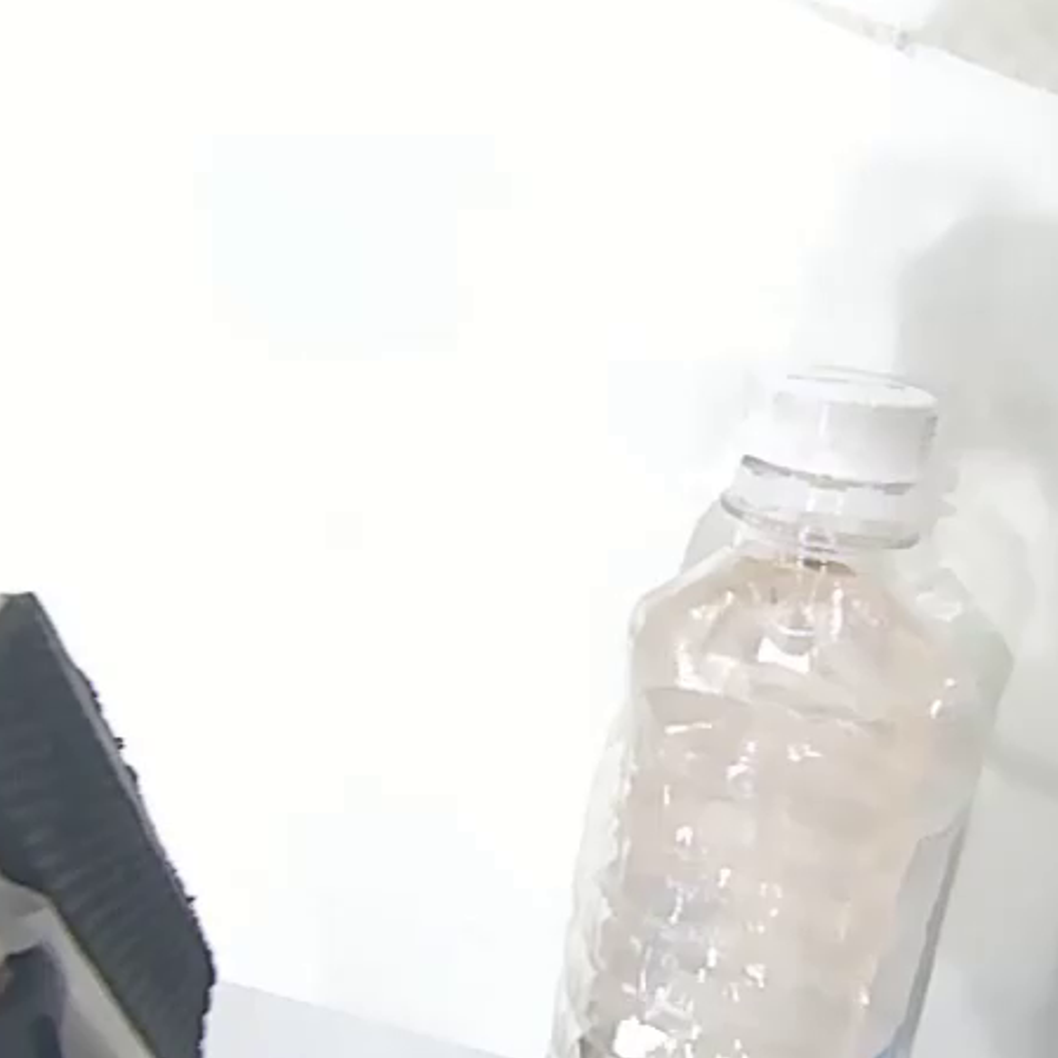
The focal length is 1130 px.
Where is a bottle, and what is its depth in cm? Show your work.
Location: (814, 679)
Edges: (593, 819), (938, 906)
Apparent span = √((938 - 593)² + (906 - 819)²) = 356 px
Physical span ≈ 6.0 cm
Distance = focal length · physical span / apparent span = 1130 · 6.0 / 356 = 19.0 cm
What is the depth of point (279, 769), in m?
0.26
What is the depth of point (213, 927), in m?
0.29
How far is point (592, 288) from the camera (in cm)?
20.7
